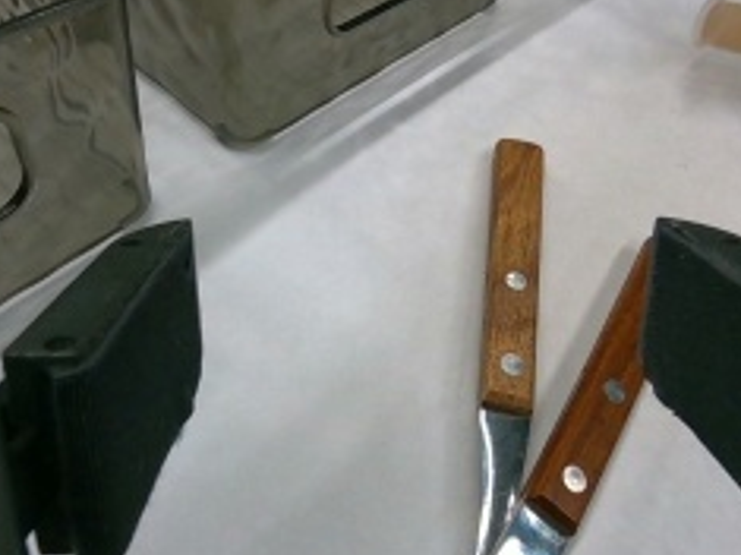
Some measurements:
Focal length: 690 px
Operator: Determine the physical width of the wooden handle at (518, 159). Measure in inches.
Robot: 0.6 inches
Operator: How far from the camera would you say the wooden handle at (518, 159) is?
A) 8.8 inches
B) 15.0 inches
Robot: A
